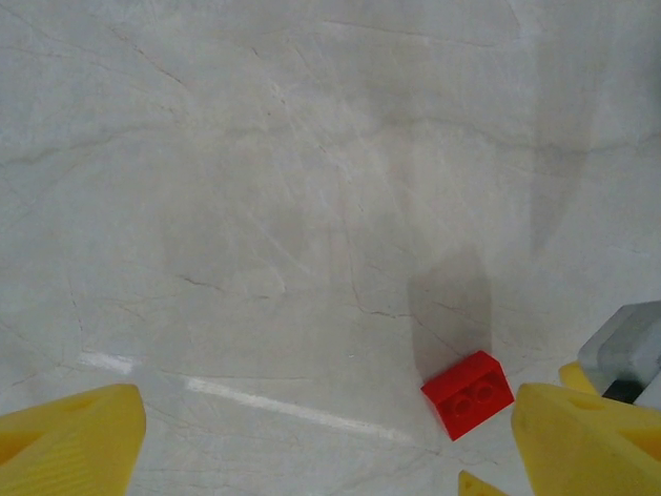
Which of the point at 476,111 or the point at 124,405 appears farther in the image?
the point at 476,111

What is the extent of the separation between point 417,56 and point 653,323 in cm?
17.0

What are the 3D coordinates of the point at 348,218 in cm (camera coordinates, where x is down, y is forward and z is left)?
(-1.7, 23.5, -1.0)

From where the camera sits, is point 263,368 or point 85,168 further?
point 263,368

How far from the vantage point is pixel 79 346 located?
21.1 cm

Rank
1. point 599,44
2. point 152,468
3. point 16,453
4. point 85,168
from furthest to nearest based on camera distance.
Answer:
1. point 599,44
2. point 152,468
3. point 85,168
4. point 16,453

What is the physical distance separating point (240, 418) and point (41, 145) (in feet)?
0.582

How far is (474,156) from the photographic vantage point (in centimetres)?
24.8

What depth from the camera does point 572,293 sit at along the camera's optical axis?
28.5cm

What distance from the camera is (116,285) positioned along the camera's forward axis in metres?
0.210

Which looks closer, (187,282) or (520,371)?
(187,282)

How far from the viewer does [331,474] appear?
10.31 inches

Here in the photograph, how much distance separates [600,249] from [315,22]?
0.238 meters

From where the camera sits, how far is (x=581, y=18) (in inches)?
9.86

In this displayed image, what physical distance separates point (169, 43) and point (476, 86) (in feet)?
0.555

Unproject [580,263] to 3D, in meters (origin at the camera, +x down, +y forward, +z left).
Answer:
(0.010, 0.282, -0.171)

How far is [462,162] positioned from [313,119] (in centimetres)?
9.4

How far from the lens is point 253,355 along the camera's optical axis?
0.772 ft

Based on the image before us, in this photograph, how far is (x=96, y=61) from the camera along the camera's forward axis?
192 mm

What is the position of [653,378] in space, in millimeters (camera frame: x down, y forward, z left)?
(42, 133, -104)

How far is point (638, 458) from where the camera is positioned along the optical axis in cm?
6.1

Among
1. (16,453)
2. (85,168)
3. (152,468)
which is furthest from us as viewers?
(152,468)

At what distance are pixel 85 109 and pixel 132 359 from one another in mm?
129
